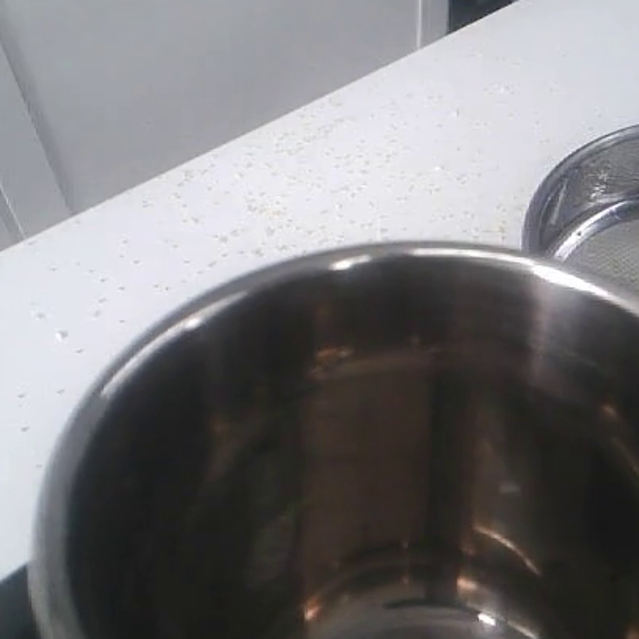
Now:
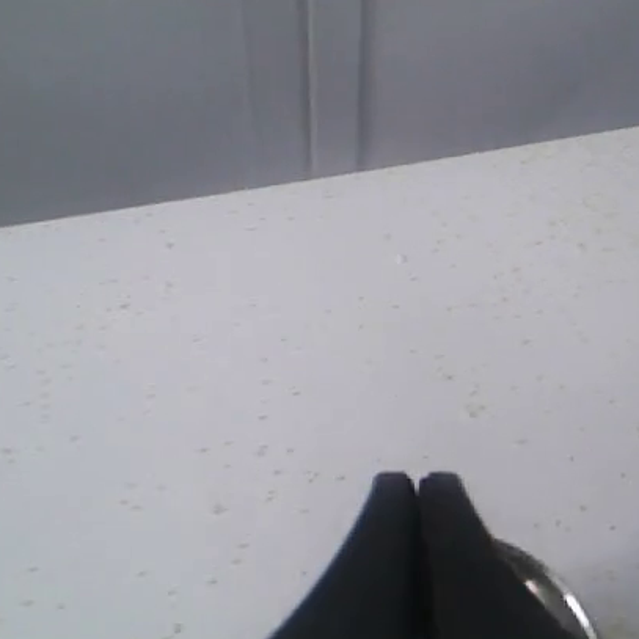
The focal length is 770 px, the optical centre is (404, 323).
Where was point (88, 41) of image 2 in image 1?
out of view
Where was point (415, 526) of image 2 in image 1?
on the gripper
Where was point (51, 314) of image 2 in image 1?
out of view
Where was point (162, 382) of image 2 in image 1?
out of view
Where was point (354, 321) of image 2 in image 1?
[18, 425]
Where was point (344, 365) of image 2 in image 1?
[15, 479]
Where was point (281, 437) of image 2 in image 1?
out of view
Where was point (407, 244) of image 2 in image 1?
[65, 317]
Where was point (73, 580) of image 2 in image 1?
out of view
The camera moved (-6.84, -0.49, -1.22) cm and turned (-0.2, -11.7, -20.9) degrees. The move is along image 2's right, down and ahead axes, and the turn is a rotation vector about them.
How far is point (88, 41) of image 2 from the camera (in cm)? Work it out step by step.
In image 1: out of view, so can't triangulate
Estimated depth ≈ 71.2 cm
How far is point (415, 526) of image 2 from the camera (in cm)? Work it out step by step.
In image 1: it moves with the camera, so can't triangulate
Estimated depth ≈ 9.7 cm
